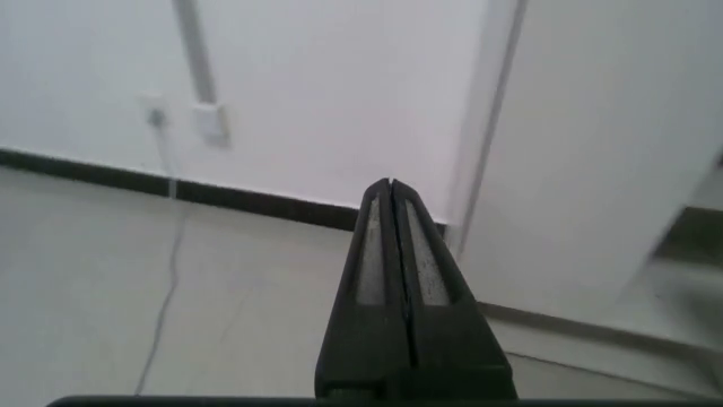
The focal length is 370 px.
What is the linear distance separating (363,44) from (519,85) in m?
0.336

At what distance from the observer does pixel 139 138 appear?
84.9 centimetres

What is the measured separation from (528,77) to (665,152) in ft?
0.561

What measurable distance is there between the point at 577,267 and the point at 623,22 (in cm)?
30.9

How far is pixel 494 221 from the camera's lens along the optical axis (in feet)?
1.579

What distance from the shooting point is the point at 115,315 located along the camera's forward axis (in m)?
0.699

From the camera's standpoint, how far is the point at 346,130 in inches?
28.34

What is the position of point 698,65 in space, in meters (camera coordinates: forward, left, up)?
(0.334, -0.311, 0.133)

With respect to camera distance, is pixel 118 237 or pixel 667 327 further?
pixel 118 237

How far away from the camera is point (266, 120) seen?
0.748 meters

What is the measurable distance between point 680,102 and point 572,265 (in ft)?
0.766

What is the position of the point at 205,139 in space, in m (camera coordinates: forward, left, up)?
(0.805, 0.340, 0.154)

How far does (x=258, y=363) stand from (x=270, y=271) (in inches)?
7.50

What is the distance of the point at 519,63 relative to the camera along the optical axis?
36.3 centimetres

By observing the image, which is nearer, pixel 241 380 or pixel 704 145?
pixel 704 145

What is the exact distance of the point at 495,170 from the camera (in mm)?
437

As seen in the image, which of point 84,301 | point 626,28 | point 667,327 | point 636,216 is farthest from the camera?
point 84,301

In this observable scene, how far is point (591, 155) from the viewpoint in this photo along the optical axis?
0.403 m

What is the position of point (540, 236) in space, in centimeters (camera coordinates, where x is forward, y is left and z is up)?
(48.2, -23.7, -3.5)

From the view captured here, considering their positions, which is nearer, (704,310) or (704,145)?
(704,145)

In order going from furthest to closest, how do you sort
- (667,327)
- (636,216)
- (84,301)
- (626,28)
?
1. (84,301)
2. (667,327)
3. (636,216)
4. (626,28)

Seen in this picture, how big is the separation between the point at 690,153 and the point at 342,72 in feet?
1.660

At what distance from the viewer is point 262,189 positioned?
845 millimetres
